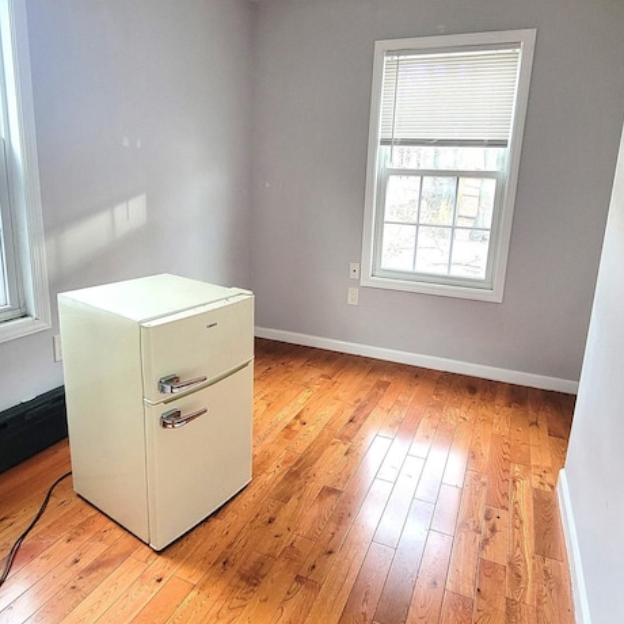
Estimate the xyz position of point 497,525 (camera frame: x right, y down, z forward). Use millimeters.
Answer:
(727, 830, 1768)

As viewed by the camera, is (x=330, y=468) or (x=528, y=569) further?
(x=330, y=468)

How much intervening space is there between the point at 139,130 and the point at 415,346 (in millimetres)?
2279

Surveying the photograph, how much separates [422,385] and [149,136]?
2271 millimetres

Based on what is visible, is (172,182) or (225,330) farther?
(172,182)

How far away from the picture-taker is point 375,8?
275 cm

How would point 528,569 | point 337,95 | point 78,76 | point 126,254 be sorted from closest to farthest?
point 528,569 → point 78,76 → point 126,254 → point 337,95

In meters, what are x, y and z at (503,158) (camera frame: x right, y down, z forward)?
(1.22, -0.98, 2.69)

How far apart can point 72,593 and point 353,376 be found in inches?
76.6

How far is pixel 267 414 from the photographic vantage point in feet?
8.31

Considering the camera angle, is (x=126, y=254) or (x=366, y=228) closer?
(x=126, y=254)

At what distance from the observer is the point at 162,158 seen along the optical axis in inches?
101

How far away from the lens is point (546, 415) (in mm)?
2600

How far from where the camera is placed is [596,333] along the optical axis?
5.35 ft

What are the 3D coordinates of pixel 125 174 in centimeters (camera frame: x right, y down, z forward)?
(-101, -76, 236)

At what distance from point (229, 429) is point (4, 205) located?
1.36m

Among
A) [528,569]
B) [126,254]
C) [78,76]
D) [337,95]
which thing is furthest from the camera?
[337,95]

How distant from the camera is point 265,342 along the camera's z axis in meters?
3.63

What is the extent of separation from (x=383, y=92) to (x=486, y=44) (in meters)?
0.68

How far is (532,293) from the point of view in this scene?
111 inches

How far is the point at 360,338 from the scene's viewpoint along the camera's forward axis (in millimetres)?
3373

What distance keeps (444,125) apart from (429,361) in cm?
163

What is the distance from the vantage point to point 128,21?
219 centimetres
